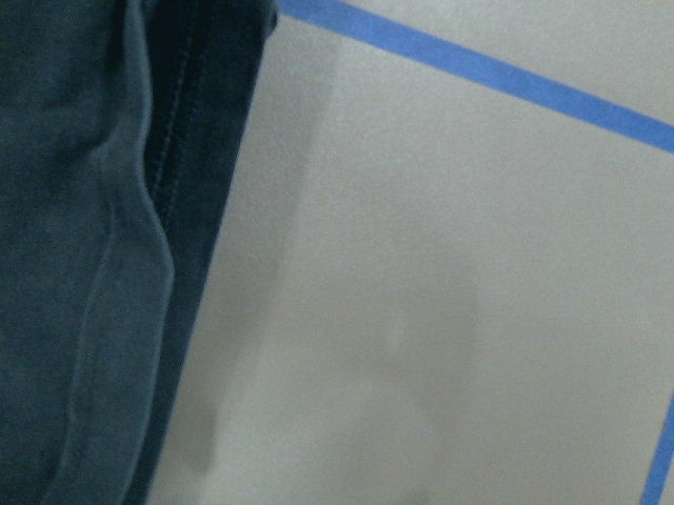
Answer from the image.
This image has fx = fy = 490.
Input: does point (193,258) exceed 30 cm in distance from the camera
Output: No.
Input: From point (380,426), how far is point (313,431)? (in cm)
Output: 2.5 cm.
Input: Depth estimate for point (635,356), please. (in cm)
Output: 19.9 cm.
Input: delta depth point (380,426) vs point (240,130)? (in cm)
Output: 2.9 cm.
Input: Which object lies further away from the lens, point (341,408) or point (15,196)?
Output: Point (341,408).
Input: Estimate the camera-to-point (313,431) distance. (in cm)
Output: 17.2 cm.
